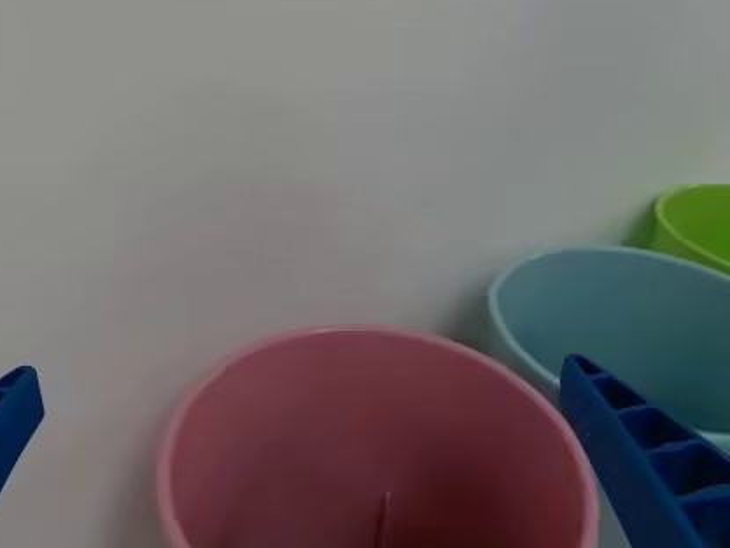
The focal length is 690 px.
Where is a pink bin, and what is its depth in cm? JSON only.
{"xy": [489, 512], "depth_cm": 32.5}
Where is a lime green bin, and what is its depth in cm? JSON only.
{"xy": [695, 224], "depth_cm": 51.2}
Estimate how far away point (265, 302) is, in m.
0.337
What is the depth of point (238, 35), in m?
0.283
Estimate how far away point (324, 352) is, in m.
0.337
